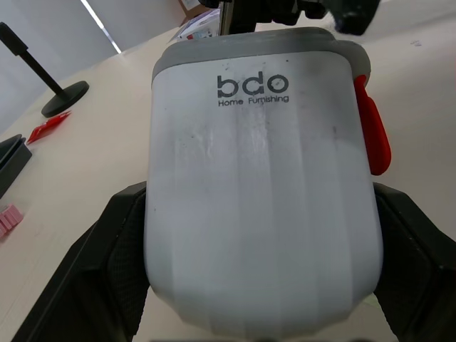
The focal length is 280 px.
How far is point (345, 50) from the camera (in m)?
0.082
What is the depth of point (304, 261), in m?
0.062
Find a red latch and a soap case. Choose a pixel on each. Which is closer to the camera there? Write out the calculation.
Red latch: at (372, 136), depth ≈ 8.9 cm
Soap case: at (260, 185), depth ≈ 6.6 cm
Depths: 6.6 < 8.9
Answer: soap case
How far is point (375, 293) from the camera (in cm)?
7.7
